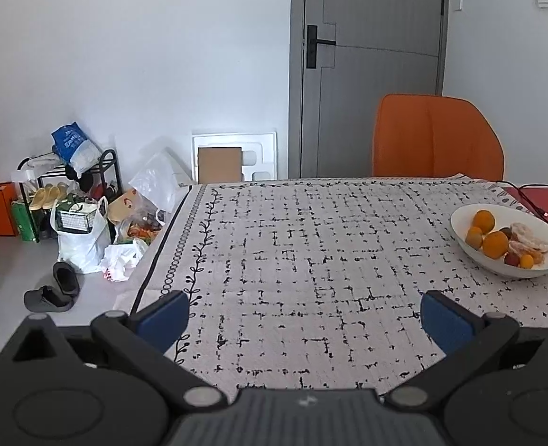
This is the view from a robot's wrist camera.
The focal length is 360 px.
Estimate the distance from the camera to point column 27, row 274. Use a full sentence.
Point column 27, row 274 lies at roughly 161.6 cm from the camera.
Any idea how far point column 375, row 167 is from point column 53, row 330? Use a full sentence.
Between point column 375, row 167 and point column 53, row 330, the distance is 90.9 cm.
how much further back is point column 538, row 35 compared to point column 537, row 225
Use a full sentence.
The extra depth of point column 538, row 35 over point column 537, row 225 is 44.4 cm.
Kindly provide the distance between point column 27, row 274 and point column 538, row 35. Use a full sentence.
The estimated distance from point column 538, row 35 to point column 27, row 274 is 268.8 cm.
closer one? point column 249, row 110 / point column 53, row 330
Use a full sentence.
In the comparison between point column 249, row 110 and point column 53, row 330, the closer to the camera is point column 53, row 330.
